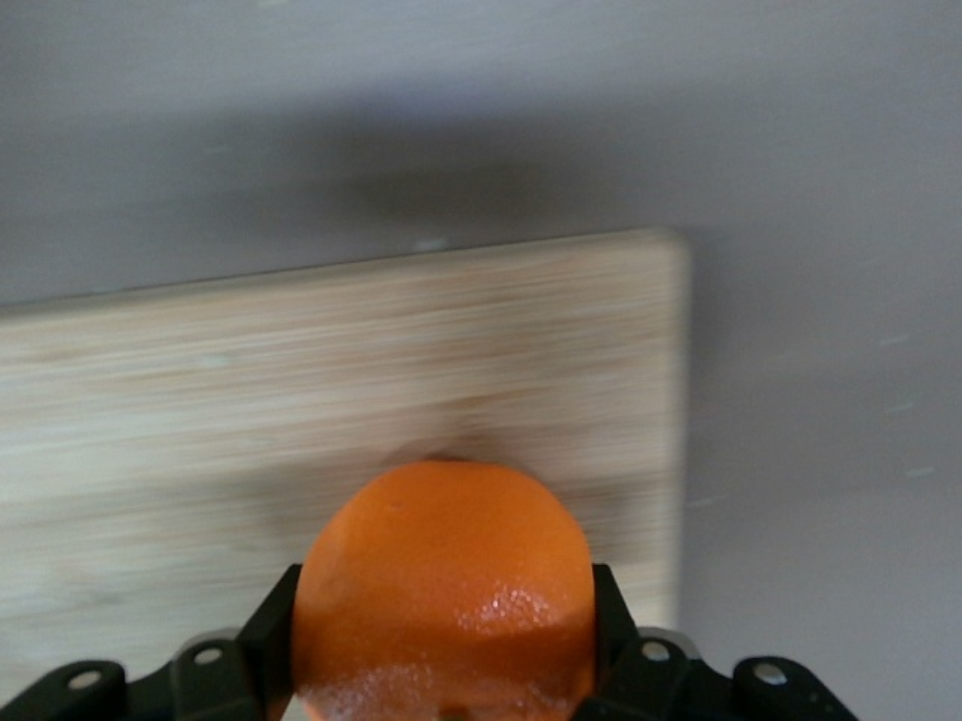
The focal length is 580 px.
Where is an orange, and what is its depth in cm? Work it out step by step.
Pixel: (445, 600)
Edge pixels: (296, 591), (592, 591)
Size in pixels = 592 - 296 = 296 px
Physical size ≈ 6.5 cm
Distance from the camera = focal length * physical size / size in pixels = 580 * 6.5 / 296 = 12.7 cm
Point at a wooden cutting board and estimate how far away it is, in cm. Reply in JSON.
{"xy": [188, 427], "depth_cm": 14.9}
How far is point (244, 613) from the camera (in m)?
0.18
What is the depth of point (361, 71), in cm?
13.0
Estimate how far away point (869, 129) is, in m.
0.14
